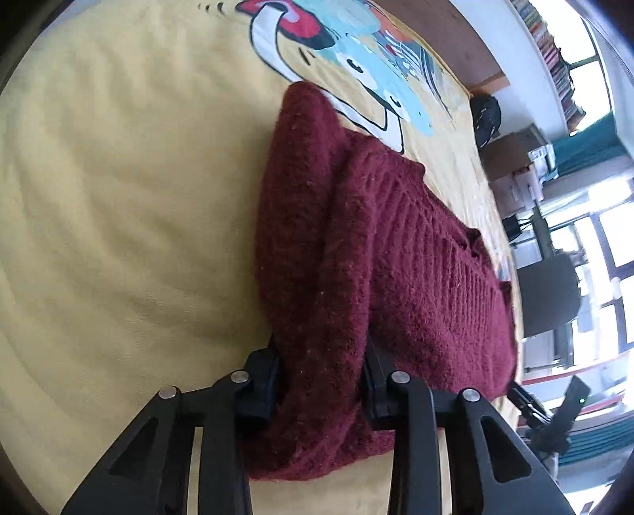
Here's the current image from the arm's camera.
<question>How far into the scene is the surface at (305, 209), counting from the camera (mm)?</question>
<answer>107</answer>
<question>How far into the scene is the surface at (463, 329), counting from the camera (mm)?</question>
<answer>194</answer>
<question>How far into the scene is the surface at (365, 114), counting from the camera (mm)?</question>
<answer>258</answer>
